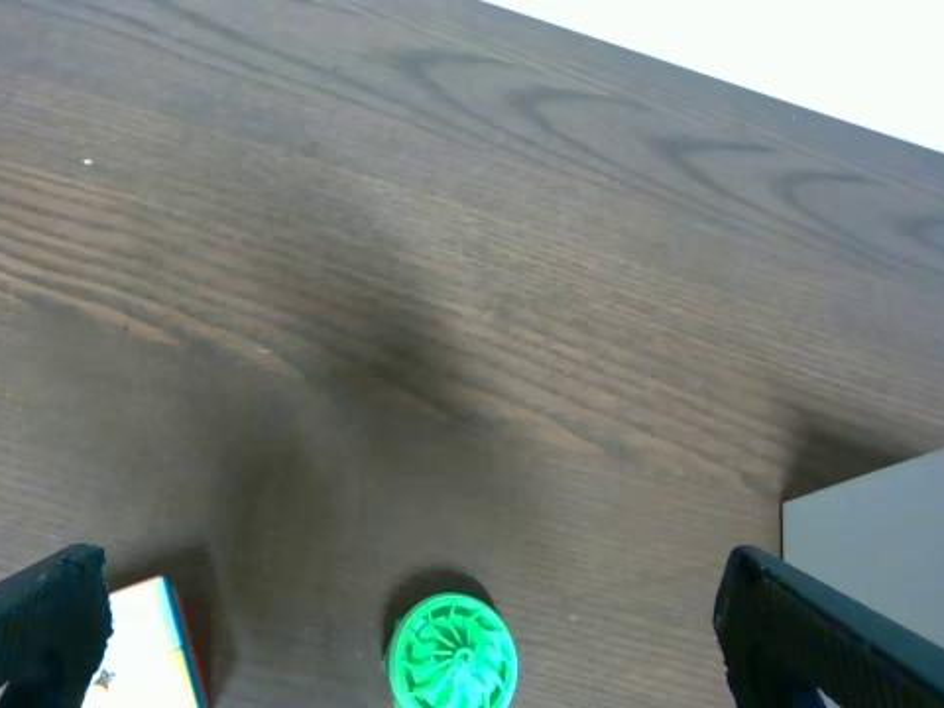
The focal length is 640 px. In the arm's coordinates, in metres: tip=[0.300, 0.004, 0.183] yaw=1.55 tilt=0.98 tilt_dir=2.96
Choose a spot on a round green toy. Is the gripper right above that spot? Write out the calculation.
Round green toy: pixel (453, 651)
Going straight down, the gripper lands at: (295, 658)
Error right in the picture ≈ 0.059 m
Error up in the picture ≈ 0.001 m
Picture right, in the arm's axes = (cos(yaw), sin(yaw)) = (cos(1.55), sin(1.55)) = (0.021, 1.000)
Picture up, in the arm's axes = (-sin(yaw), cos(yaw)) = (-1.000, 0.021)
Move = error right × picture right + error up × picture up = 0.059 × (0.021, 1.000) + 0.001 × (-1.000, 0.021) = (0.000, 0.059) m
Goal = tip + move = (0.300, 0.004) + (0.000, 0.059) = (0.300, 0.063) m
Length of the move = √(0.000² + 0.059²) = 0.059 m
Lined up (within 0.02 m)? 0.059 ≥ 0.02, so no
